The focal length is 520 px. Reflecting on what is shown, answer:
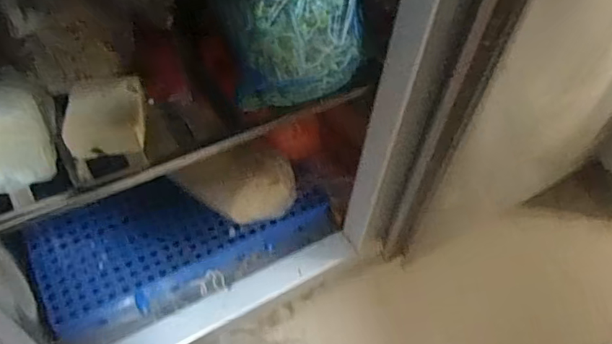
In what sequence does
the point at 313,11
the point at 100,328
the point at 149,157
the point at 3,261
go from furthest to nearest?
1. the point at 100,328
2. the point at 3,261
3. the point at 149,157
4. the point at 313,11

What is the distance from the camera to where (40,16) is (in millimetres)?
553

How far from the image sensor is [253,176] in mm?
885

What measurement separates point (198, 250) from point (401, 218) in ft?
1.145

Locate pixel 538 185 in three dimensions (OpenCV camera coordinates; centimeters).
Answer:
(46.3, 2.7, 103.6)

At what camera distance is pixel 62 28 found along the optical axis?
22.18 inches

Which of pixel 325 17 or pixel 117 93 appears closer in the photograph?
pixel 325 17

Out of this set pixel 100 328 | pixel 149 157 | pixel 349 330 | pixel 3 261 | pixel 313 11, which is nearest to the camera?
pixel 313 11

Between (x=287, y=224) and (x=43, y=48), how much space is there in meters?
0.537

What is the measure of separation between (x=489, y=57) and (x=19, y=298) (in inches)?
27.02

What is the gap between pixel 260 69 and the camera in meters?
0.532

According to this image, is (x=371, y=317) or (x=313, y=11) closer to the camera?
(x=313, y=11)

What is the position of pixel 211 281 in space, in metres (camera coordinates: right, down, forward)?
(-0.163, 0.190, 0.902)

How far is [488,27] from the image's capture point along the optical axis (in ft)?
1.762

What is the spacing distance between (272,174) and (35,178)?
41.7 cm

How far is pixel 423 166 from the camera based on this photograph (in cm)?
72.5

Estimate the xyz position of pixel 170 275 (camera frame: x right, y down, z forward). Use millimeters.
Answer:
(-226, 173, 867)

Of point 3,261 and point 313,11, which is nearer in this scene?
point 313,11

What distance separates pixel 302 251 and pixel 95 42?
495 mm

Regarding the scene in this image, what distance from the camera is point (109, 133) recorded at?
562 mm

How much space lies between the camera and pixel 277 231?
38.23 inches

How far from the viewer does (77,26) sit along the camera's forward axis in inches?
22.40

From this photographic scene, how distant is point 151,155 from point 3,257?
1.045 feet
